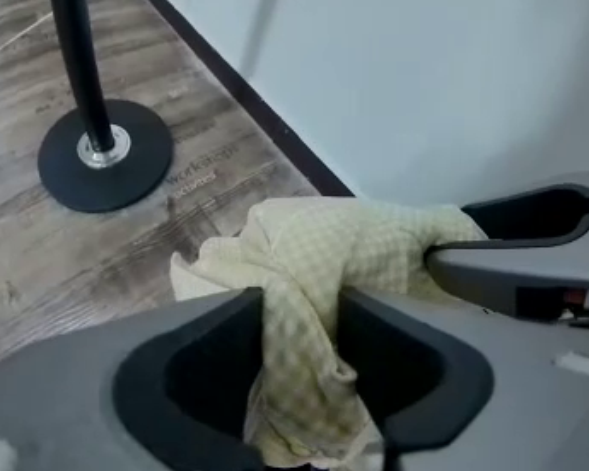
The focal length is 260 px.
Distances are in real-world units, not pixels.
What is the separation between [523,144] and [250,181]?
521 mm

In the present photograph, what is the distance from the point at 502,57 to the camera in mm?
229

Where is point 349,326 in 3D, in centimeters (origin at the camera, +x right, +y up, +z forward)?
(2.3, -4.0, 11.3)

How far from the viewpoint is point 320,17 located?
35.0 cm

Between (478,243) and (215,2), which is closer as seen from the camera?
(478,243)

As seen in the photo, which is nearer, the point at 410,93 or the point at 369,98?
the point at 410,93

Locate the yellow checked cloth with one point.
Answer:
(326, 244)

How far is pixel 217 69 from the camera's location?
0.605 metres

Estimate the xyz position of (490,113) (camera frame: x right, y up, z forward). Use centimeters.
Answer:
(28.5, 15.7, 28.7)

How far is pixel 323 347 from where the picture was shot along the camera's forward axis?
0.377ft

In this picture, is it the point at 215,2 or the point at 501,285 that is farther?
the point at 215,2

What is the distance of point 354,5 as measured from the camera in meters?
0.302

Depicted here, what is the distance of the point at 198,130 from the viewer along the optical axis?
0.566m

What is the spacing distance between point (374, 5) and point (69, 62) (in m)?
0.478

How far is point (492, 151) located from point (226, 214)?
0.495 meters

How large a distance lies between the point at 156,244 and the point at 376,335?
0.463 meters

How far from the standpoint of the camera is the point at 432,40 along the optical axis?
10.70 inches

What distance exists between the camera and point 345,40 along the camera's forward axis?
35.3 cm
